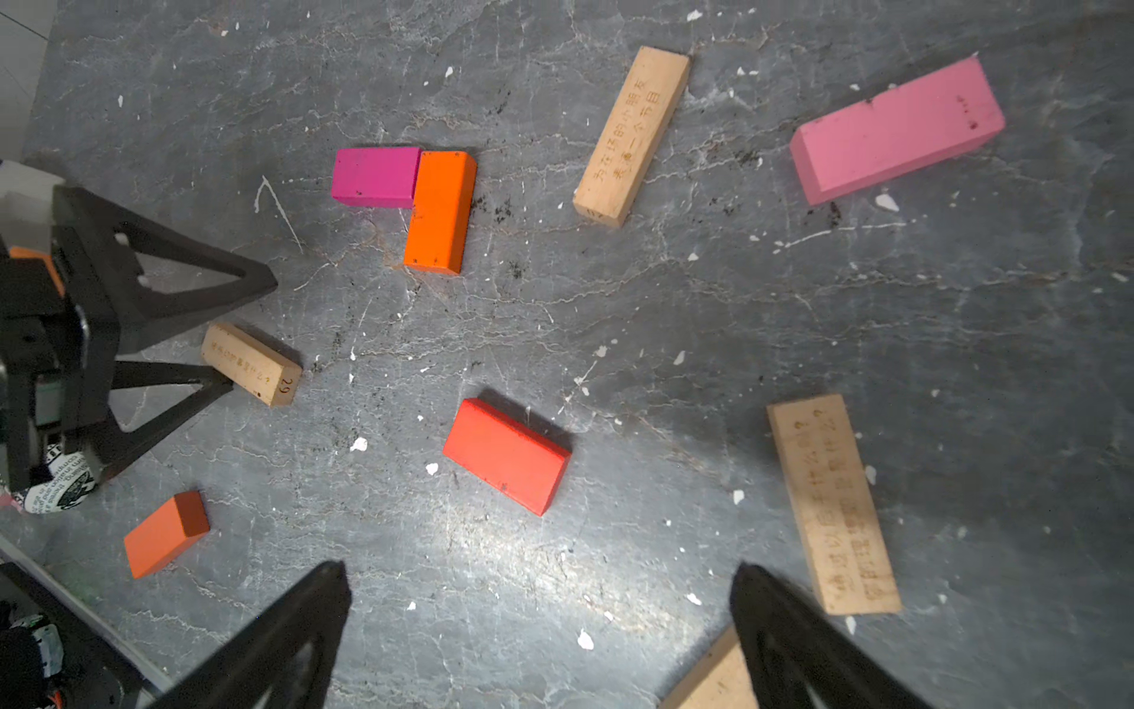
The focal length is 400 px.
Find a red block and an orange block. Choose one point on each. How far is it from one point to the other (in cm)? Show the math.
Red block: pixel (507, 454), depth ≈ 19.5 cm
Orange block: pixel (440, 211), depth ≈ 21.6 cm
Offset across the image ≈ 12.4 cm
Depth offset = 21.6 - 19.5 = 2.1 cm
Distance = sqrt(offset across the image^2 + depth offset^2) = sqrt(12.4^2 + 2.1^2) = 12.6 cm
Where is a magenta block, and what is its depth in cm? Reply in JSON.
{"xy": [375, 176], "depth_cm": 23.1}
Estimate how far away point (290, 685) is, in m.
0.063
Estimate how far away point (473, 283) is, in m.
0.224
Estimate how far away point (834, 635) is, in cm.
7.1
